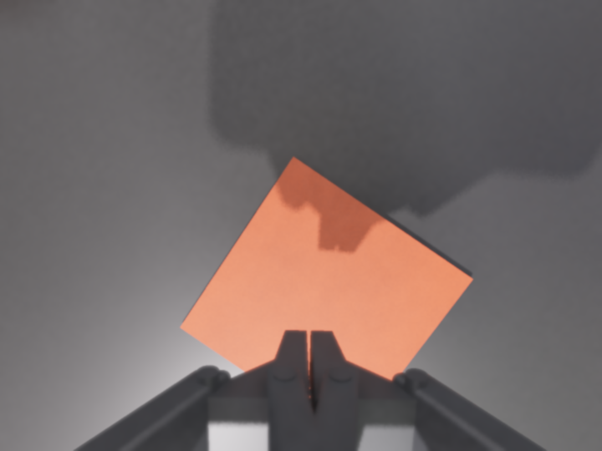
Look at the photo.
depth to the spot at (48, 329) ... 15 cm.
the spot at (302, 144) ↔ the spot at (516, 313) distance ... 9 cm.
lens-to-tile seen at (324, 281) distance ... 14 cm.
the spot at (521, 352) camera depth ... 14 cm.
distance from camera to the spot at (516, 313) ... 14 cm.
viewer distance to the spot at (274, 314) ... 14 cm.
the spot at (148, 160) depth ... 14 cm.
